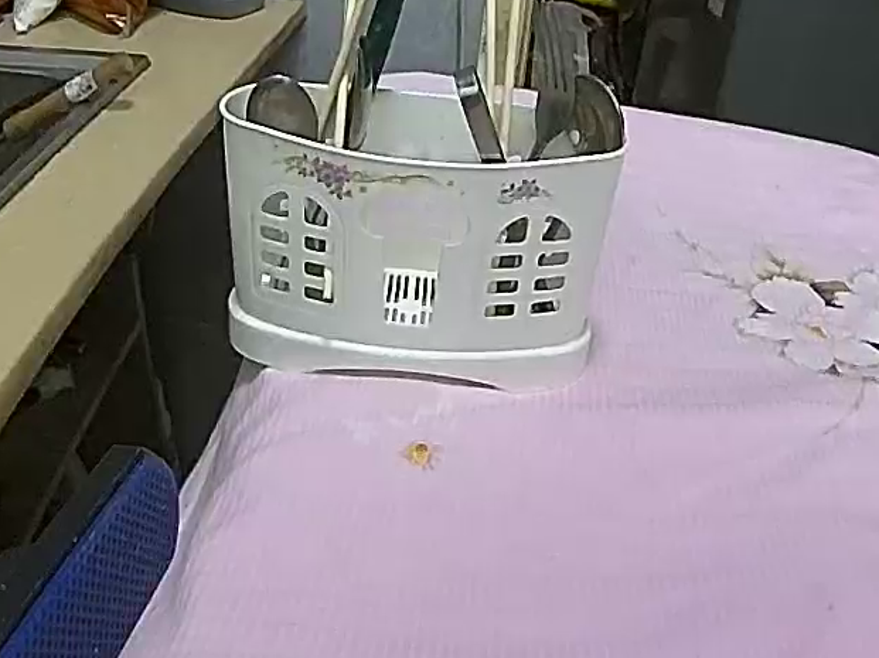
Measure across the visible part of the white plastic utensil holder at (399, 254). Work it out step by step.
Actual size ≈ 17.5 cm
Edges: (230, 212), (602, 243)
Apparent size = √((602 − 230)² + (243 − 212)²) = 373 px
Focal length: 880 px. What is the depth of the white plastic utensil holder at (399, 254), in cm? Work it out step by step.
Distance from the camera = focal length × actual size / apparent size = 880 × 17.5 / 373 = 41.3 cm
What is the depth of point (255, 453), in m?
0.363
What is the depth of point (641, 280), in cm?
53.4
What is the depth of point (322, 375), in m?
0.413
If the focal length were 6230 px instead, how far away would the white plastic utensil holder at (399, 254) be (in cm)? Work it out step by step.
Distance from the camera = focal length × actual size / apparent size = 6230 × 17.5 / 373 = 292.3 cm
